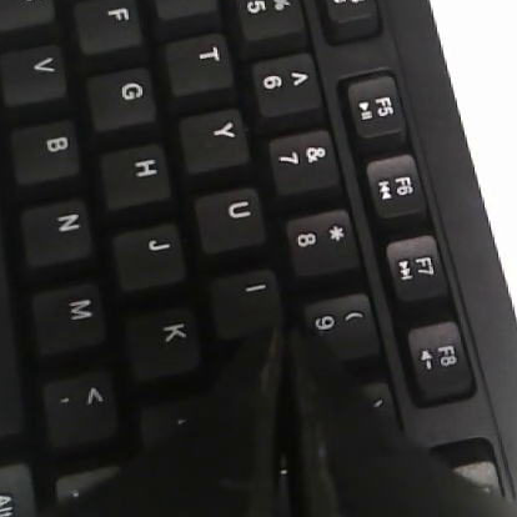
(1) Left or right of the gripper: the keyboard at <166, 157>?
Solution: Left.
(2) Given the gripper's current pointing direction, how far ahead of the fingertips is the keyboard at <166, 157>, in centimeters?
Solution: Approximately 3.6 cm.
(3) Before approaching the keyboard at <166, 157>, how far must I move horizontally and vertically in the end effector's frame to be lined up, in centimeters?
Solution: 2.6 cm to the left, then 4.0 cm up.
